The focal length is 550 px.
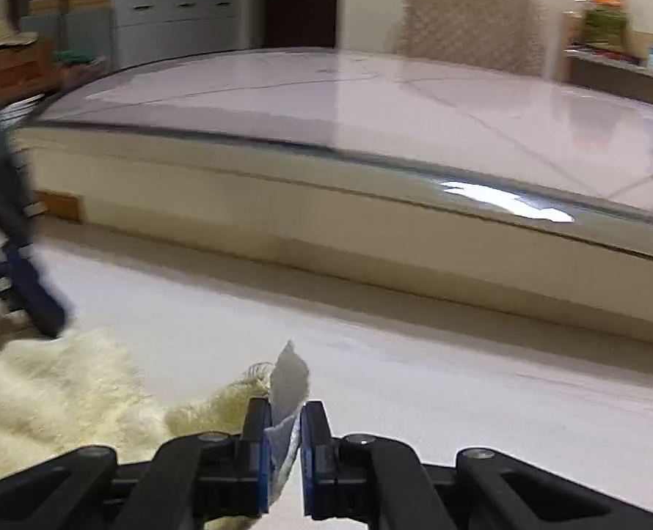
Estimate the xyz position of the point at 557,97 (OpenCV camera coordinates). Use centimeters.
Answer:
(31.8, -23.0, 67.9)

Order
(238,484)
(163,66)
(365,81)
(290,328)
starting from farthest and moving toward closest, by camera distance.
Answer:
(163,66)
(365,81)
(290,328)
(238,484)

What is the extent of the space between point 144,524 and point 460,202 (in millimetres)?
283

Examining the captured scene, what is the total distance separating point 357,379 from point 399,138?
18.3 cm

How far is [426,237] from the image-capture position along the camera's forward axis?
0.337 meters

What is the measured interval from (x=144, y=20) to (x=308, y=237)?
264.4 cm

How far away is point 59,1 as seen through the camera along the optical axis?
7.631 ft

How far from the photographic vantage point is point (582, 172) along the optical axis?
1.157ft

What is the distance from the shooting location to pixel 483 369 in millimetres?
299

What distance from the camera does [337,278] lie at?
0.384 metres

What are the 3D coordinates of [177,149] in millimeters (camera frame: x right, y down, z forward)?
(-102, -81, 364)

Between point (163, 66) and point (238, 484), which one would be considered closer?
point (238, 484)

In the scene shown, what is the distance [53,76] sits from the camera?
2116mm

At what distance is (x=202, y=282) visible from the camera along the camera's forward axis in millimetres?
371

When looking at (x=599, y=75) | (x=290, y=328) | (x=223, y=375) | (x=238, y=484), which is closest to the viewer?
(x=238, y=484)

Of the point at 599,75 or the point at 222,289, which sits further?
the point at 599,75

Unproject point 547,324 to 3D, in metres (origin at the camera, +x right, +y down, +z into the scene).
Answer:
(0.148, 0.038, 0.342)

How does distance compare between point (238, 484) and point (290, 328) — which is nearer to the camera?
point (238, 484)

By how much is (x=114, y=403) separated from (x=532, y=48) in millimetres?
1571

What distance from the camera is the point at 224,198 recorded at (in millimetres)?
373

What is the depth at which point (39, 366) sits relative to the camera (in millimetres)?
242

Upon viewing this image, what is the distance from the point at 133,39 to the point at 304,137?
2545 mm

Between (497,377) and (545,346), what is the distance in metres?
0.052
